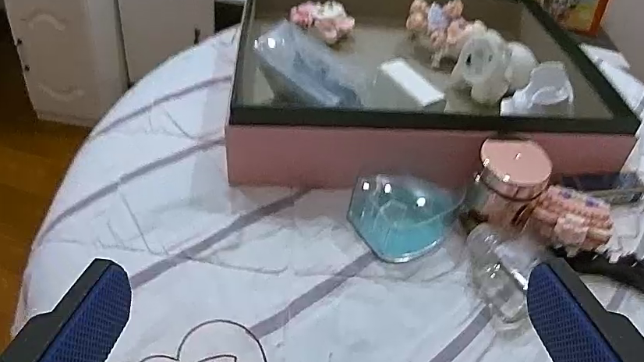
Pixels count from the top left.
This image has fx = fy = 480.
[request] Suppose the arm on whichever side of the frame is closer handles the pink-lidded jar. Is that the left-side arm?
(a) yes (b) no
[reply] (b)
[request] If the pink-lidded jar and the black hair clip were packed in a box in reverse order from how the photo shows them, which side would the pink-lidded jar be on, left or right?
(a) left (b) right
[reply] (b)
[request] Is the black hair clip lost if only the right half of the frame is kept?
(a) yes (b) no
[reply] (b)
